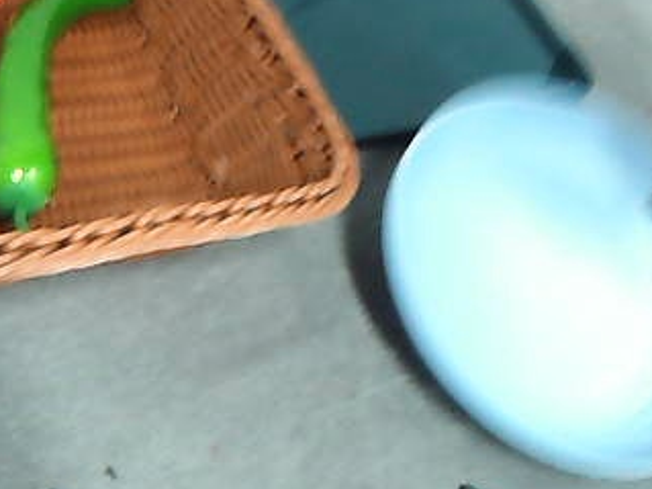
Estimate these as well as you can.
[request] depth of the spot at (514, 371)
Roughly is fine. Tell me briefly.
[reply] Relative to the camera, the spot at (514, 371) sits at a depth of 447 mm.
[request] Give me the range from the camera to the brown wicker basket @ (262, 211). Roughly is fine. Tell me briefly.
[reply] The brown wicker basket @ (262, 211) appears at a camera distance of 347 mm.
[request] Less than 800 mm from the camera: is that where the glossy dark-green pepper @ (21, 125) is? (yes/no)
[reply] yes
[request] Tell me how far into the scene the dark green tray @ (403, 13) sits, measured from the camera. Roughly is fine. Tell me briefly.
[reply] From the viewpoint of this photo, the dark green tray @ (403, 13) is 563 mm away.
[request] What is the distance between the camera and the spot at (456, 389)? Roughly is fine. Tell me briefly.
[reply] The spot at (456, 389) sits 409 mm from the camera.
